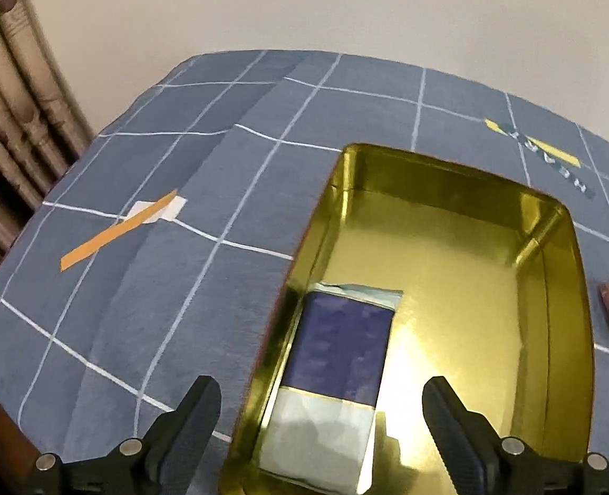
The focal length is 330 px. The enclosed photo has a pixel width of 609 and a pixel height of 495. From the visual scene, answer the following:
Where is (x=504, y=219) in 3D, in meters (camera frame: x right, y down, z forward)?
(0.158, -0.027, 0.224)

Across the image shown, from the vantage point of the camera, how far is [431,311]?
194 millimetres

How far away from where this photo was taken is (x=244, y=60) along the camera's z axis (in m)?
0.451

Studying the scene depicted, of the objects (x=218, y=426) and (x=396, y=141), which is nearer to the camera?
(x=218, y=426)

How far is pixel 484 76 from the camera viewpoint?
37.4 centimetres

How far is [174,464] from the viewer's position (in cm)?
6.5

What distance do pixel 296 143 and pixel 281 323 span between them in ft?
0.653

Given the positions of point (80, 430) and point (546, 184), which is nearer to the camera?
point (80, 430)

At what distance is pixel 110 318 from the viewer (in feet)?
0.636

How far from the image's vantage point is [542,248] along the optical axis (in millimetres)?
213

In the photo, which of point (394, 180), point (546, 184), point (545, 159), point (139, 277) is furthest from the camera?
point (545, 159)

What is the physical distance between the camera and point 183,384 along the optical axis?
0.173m

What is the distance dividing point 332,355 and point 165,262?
0.137 meters

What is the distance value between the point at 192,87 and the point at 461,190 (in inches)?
15.23

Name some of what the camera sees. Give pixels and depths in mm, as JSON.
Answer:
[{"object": "blue-and-white packet", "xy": [335, 385], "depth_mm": 157}, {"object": "gold rectangular tin", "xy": [554, 306], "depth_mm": 178}]

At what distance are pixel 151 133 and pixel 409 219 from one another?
1.026ft

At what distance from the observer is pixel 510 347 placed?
174mm

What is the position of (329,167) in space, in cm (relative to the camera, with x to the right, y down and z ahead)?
(2.2, -7.1, 28.1)
